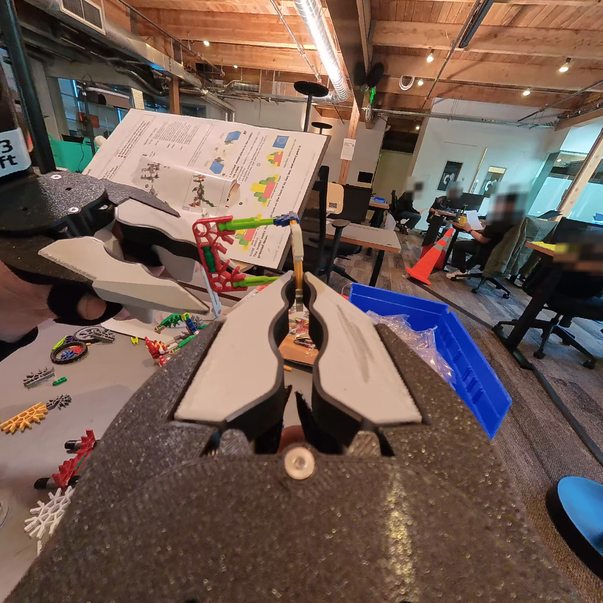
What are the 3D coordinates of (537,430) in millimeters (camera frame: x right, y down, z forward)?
(1252, 683, 1344)

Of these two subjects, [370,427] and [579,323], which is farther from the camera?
[579,323]

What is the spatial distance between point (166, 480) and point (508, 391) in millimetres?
2107

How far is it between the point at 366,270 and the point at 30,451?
3388 mm

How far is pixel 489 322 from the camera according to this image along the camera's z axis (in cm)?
248.6

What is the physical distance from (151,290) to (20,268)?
0.067m

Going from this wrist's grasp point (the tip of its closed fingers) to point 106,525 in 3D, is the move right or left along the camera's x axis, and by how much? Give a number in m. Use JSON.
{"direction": "left", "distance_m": 0.034}

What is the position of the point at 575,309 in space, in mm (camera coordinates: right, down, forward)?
(2052, 58, 1894)

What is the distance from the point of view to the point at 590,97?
4.869m

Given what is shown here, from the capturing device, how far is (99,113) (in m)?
4.524

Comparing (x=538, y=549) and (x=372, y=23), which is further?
(x=372, y=23)

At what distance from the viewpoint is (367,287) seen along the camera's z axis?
1.870ft

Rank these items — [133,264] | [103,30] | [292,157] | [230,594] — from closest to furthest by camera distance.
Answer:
1. [230,594]
2. [133,264]
3. [292,157]
4. [103,30]

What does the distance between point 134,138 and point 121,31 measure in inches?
257.56

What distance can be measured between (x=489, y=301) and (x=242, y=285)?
365.0 centimetres

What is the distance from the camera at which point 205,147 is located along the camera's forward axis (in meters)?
0.480

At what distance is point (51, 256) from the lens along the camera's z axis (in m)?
0.147

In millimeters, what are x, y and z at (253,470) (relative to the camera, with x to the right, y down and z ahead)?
(-10, 33, 50)

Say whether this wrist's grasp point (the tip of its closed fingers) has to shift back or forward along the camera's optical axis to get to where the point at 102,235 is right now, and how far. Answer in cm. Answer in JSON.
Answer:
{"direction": "forward", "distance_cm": 3.6}

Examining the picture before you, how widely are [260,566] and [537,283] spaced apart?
2.847 m

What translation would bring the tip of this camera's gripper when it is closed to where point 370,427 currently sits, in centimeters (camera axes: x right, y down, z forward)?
(1.7, 4.6, -9.0)

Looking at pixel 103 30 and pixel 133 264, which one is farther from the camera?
pixel 103 30

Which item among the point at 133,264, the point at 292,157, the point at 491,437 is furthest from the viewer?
the point at 292,157

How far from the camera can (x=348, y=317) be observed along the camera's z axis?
98 mm

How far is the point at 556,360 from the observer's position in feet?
6.622

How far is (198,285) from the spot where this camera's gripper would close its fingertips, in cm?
56.3

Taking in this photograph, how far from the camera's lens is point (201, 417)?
2.50 inches
